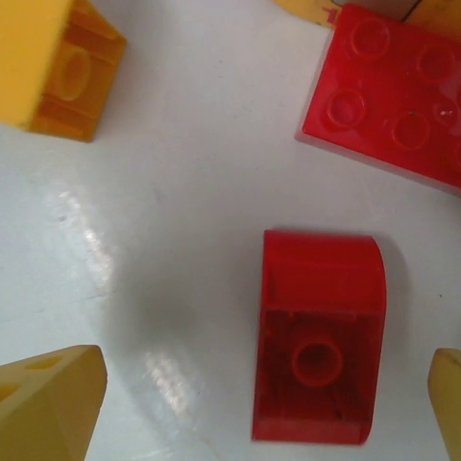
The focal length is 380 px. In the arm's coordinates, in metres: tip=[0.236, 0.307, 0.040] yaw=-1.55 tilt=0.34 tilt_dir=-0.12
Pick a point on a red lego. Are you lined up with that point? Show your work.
Red lego: pixel (323, 318)
Going straight down, the gripper lands at: (267, 355)
Error right in the picture ~ 0.014 m
Error up in the picture ~ 0.011 m
Picture right, in the arm's axes = (cos(yaw), sin(yaw)) = (cos(-1.55), sin(-1.55)) = (0.021, -1.000)
Picture up, in the arm's axes = (-sin(yaw), cos(yaw)) = (1.000, 0.021)
Move = error right * picture right + error up * picture up = 0.014 * (0.021, -1.000) + 0.011 * (1.000, 0.021) = (0.011, -0.014) m
New position = tip + move = (0.236, 0.307) + (0.011, -0.014) = (0.247, 0.293) m
Length of the move = sqrt(0.011**2 + (-0.014)**2) = 0.018 m
Lined up (within 0.02 m)? 0.018 < 0.02, so yes
